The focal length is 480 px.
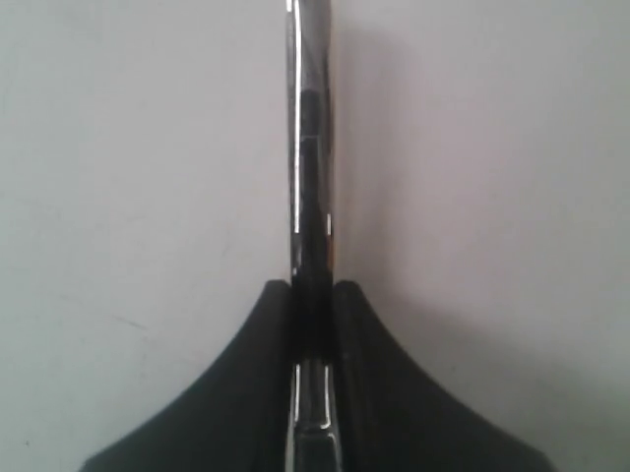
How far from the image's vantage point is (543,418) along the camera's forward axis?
14.2 cm

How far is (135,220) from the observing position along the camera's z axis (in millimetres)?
123

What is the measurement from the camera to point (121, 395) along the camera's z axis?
0.417ft

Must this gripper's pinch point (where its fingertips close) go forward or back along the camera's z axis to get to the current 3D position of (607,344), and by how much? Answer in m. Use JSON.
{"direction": "forward", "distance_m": 0.022}

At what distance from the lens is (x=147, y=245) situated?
0.406 ft

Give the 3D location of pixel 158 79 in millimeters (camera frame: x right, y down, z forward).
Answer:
(-38, -33, 120)

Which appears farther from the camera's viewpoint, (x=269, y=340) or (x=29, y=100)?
(x=29, y=100)

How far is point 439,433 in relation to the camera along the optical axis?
65 mm

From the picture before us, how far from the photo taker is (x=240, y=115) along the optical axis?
0.405 ft

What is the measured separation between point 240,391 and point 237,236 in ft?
0.191

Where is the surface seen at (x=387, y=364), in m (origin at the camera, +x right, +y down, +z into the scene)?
(0.012, 0.025, 0.081)

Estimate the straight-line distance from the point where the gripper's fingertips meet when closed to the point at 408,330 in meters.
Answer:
0.030

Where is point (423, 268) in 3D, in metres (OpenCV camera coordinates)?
(0.030, 0.015, 0.134)

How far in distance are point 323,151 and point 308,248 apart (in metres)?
0.023

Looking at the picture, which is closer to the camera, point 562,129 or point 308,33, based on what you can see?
point 308,33

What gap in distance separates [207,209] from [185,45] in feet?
0.134

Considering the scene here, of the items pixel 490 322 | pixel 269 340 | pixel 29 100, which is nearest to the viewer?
pixel 269 340

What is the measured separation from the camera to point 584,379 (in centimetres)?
14.2

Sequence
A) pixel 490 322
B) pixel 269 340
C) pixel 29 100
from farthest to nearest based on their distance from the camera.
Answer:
1. pixel 490 322
2. pixel 29 100
3. pixel 269 340

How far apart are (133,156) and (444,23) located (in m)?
0.087

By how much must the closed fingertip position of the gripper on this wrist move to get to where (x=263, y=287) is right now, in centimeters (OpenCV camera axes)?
(-1.3, -1.2, 0.9)

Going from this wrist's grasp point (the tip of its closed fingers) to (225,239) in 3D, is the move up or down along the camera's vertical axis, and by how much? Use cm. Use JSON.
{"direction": "up", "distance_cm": 2.5}

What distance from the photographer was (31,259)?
0.121 m

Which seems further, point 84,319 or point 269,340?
point 84,319

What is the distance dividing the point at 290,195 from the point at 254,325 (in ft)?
0.118

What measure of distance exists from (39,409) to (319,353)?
0.261 ft

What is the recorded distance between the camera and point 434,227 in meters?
0.133
